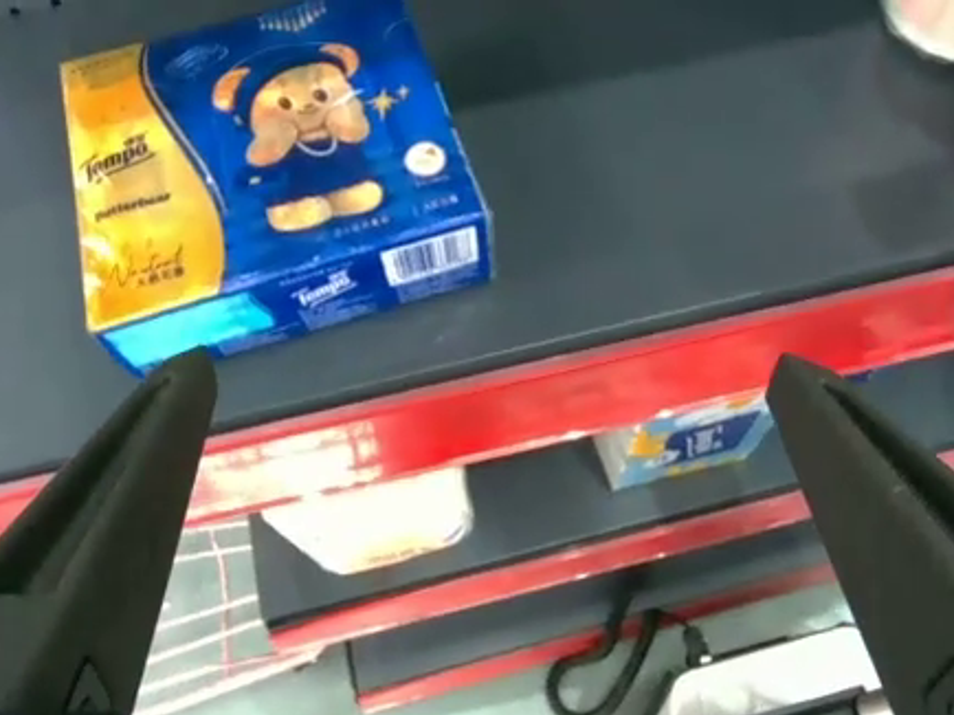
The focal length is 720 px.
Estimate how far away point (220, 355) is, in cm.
30.8
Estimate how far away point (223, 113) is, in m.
0.299
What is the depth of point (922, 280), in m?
0.307
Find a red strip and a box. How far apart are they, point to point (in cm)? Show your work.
Red strip: pixel (662, 375), depth ≈ 31.2 cm
Box: pixel (269, 179), depth ≈ 28.5 cm
Gap in the image plane ≈ 18.1 cm
Depth gap = 31.2 - 28.5 = 2.7 cm
Distance = √(gap in the image plane² + depth gap²) = √(18.1² + 2.7²) = 18.3 cm
